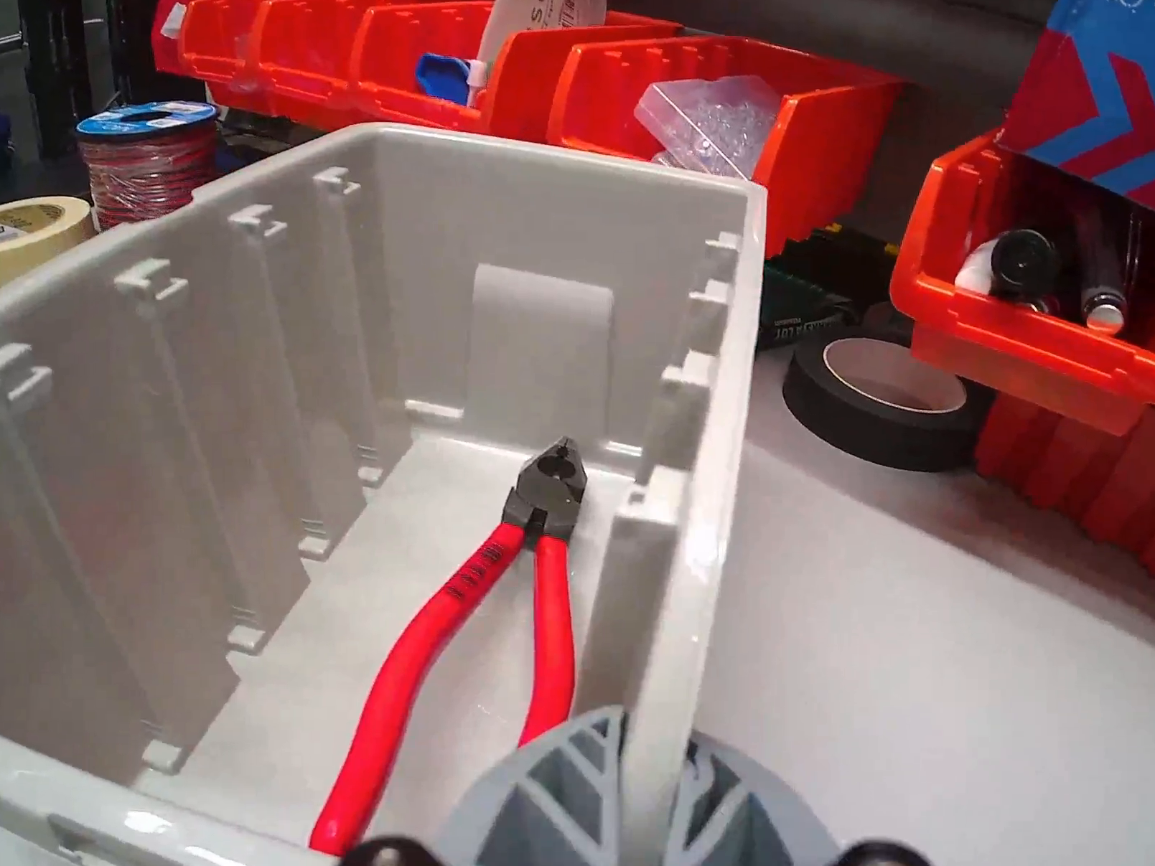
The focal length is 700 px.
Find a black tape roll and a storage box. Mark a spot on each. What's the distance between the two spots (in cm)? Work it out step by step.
Black tape roll: pixel (858, 389), depth ~ 35.3 cm
Storage box: pixel (162, 493), depth ~ 16.6 cm
Offset in the image plane ~ 24.3 cm
Depth offset = 35.3 - 16.6 = 18.7 cm
Straight-line distance = sqrt(offset in the image plane**2 + depth offset**2) = sqrt(24.3**2 + 18.7**2) = 30.7 cm
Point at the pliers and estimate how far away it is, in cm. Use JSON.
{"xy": [545, 499], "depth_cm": 25.0}
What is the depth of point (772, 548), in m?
0.28
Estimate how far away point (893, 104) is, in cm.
33.2
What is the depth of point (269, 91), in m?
0.38
